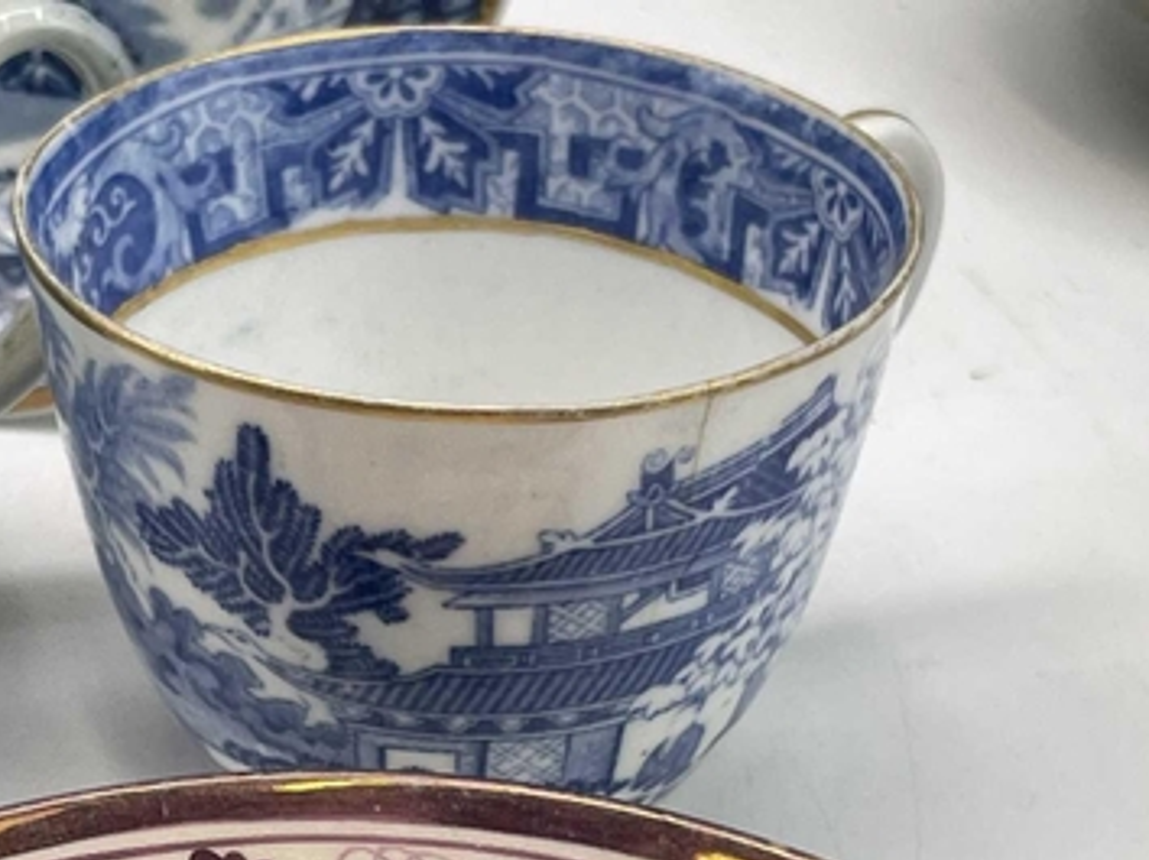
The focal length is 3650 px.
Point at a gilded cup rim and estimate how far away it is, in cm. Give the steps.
Position in the image: (469, 413)
Edge pixels: (14, 225), (916, 258)
Apparent size = √((916 − 14)² + (258 − 225)²) = 903 px
Physical size ≈ 8.3 cm
Distance = focal length × physical size ÷ apparent size = 3650 × 8.3 ÷ 903 = 33.5 cm
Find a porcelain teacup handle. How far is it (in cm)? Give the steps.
Position in the image: (920, 180)
Edge pixels: (894, 115), (920, 296)
Apparent size = √((920 − 894)² + (296 − 115)²) = 183 px
Physical size ≈ 1.9 cm
Distance = focal length × physical size ÷ apparent size = 3650 × 1.9 ÷ 183 = 37.9 cm
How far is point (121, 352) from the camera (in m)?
0.330
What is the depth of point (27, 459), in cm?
43.9
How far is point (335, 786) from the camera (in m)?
0.326
